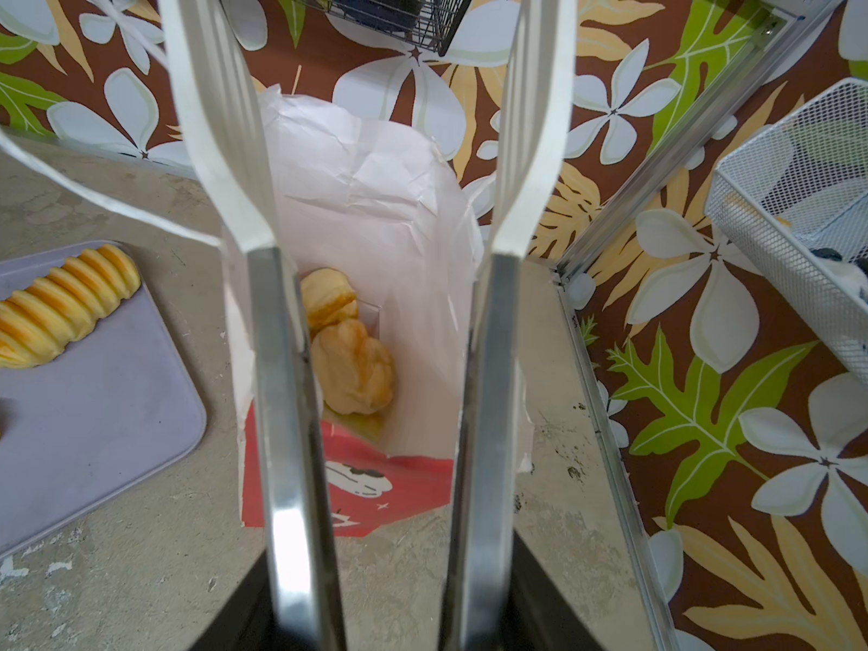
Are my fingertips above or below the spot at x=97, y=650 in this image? Above.
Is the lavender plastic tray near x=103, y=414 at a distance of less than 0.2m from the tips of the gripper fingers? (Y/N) N
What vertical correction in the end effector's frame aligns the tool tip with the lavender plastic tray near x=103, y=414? 5.2in down.
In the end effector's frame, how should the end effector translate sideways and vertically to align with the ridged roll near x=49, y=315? 12.5in left and 2.1in down.
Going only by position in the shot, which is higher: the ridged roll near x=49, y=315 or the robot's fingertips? The ridged roll near x=49, y=315.
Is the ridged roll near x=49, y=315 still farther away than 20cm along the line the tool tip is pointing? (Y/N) Y
